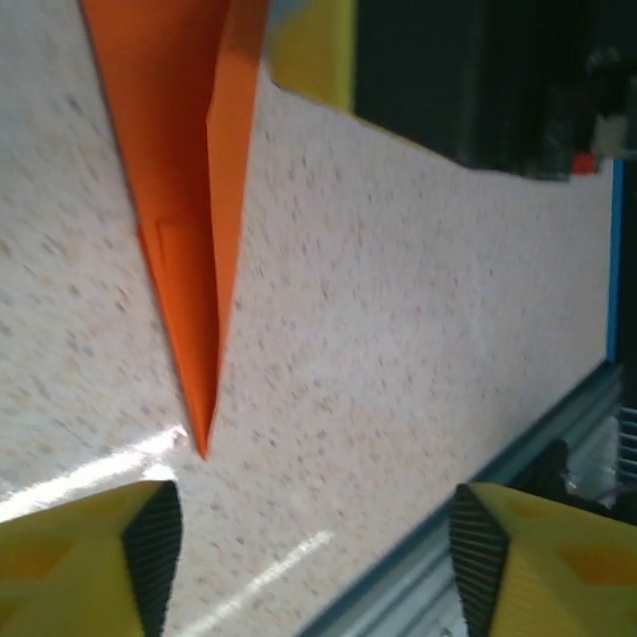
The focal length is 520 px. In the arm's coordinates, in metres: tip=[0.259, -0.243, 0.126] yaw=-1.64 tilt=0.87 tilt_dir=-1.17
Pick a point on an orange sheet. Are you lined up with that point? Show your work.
Orange sheet: at (177, 60)
Where the gripper would land if it went straight down: (64, 391)
Gap right in the image ~ 0.042 m
Gap up in the image ~ 0.115 m
Image right, in the arm's axes = (cos(yaw), sin(yaw)) = (cos(-1.64), sin(-1.64)) = (-0.069, -0.998)
Image up, in the arm's axes = (-sin(yaw), cos(yaw)) = (0.998, -0.069)
Move = gap right * image right + gap up * image up = 0.042 * (-0.069, -0.998) + 0.115 * (0.998, -0.069) = (0.112, -0.050) m
Goal = tip + move = (0.259, -0.243) + (0.112, -0.050) = (0.371, -0.293) m
Distance to move = sqrt(0.112**2 + (-0.050)**2) = 0.123 m
Lined up (within 0.02 m)? 0.123 >= 0.02, so no
